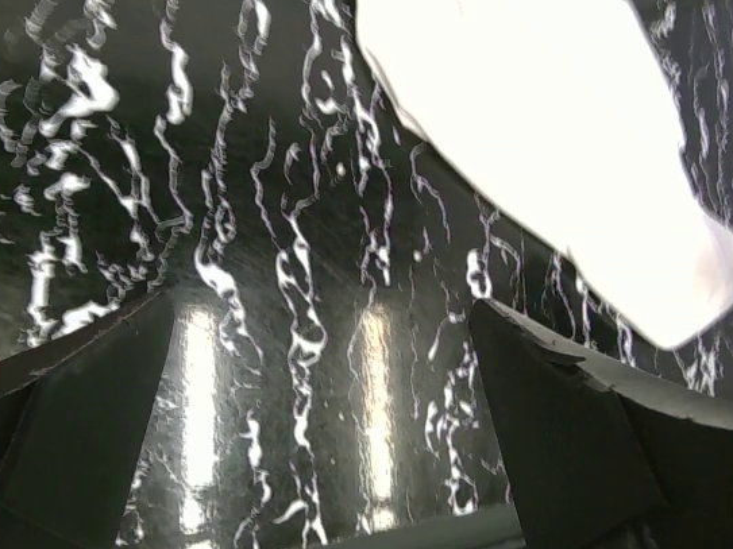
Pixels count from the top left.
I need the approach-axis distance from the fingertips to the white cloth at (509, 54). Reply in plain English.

Counting only the direction the gripper points, the white cloth at (509, 54) is ahead of the jaw tips by 36.3 cm.

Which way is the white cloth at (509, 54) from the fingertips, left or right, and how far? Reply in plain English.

The horizontal offset in the image from the tool tip to the white cloth at (509, 54) is 16.7 cm to the right.

